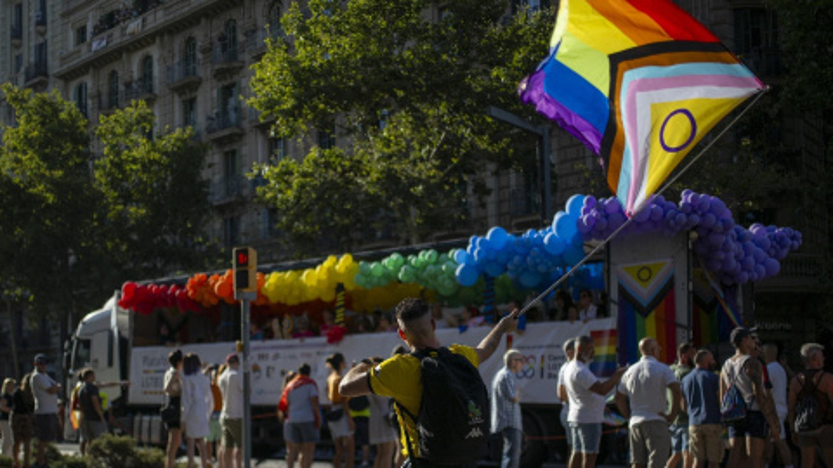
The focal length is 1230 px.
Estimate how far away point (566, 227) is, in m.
15.594
